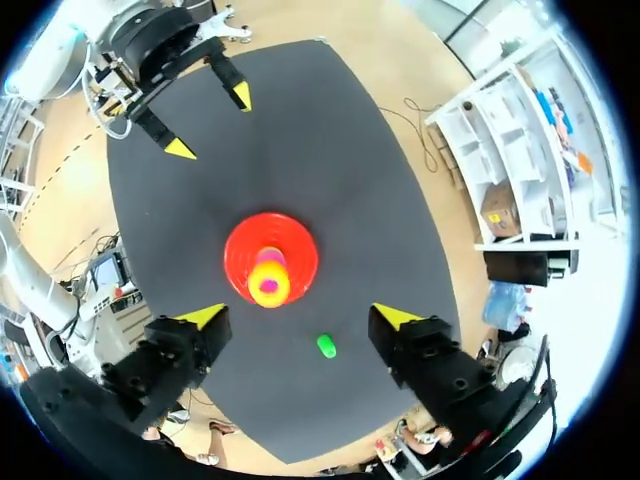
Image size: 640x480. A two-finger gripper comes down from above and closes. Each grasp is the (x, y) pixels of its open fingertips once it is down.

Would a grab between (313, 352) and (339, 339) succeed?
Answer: Yes

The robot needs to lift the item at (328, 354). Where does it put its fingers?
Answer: [[315, 350], [336, 340]]

